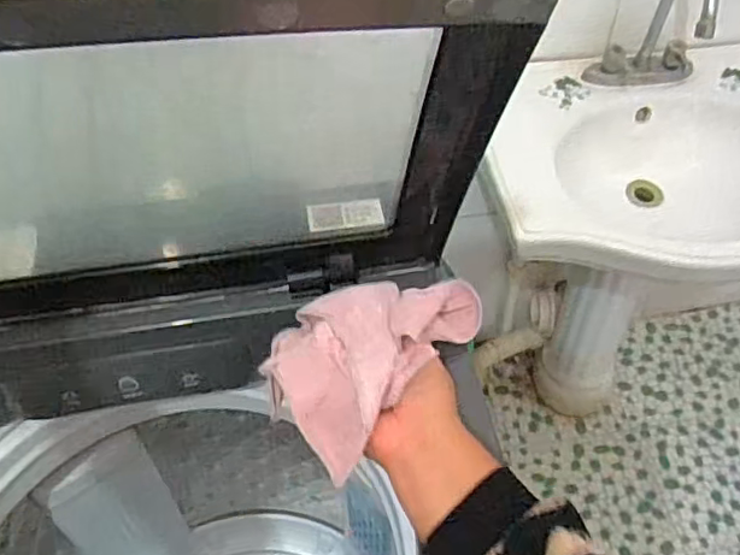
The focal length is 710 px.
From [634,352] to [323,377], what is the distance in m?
1.374

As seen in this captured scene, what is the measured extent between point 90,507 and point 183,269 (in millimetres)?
434

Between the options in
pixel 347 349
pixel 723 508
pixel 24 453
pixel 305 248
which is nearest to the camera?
pixel 347 349

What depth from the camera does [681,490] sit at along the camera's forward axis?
145.5cm

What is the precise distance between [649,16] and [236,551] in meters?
1.017

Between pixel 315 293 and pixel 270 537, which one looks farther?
pixel 270 537

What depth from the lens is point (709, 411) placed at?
5.206 feet

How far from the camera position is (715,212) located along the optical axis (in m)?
1.122

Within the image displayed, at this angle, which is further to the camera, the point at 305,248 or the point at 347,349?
the point at 305,248

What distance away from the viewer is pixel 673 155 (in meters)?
1.144

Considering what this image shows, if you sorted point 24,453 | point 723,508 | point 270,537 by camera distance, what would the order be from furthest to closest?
point 723,508 → point 270,537 → point 24,453

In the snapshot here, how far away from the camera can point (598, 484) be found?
4.814 ft

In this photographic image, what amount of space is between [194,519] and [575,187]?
0.737 m

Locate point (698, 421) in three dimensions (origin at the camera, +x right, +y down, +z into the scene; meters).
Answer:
(0.763, 0.337, 1.576)

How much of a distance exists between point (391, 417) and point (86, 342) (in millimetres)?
309

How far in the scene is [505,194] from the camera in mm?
995

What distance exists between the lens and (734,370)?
5.417 feet

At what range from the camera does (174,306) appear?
2.049ft

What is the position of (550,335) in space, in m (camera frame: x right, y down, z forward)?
(0.403, 0.132, 1.543)

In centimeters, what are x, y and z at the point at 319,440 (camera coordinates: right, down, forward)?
(-3.2, 10.9, 46.4)

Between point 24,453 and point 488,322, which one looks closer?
point 24,453

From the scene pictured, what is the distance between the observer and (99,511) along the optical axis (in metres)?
0.894

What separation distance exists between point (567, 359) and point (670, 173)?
468 millimetres
